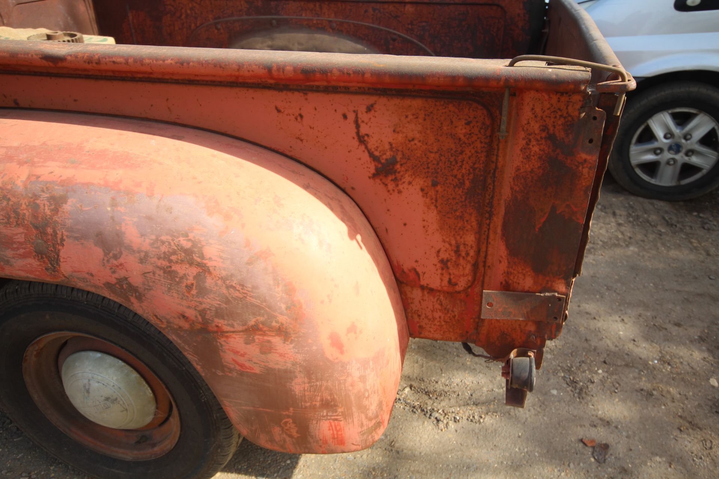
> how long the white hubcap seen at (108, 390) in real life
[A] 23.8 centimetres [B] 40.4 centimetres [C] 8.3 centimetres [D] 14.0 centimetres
A
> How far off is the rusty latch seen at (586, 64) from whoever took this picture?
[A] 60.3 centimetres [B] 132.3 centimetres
B
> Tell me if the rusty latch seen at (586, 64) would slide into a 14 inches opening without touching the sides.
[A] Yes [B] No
A
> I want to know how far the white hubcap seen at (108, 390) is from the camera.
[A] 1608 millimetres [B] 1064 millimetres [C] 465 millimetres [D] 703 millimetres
A
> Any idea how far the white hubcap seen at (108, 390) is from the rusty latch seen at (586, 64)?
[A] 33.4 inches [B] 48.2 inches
B
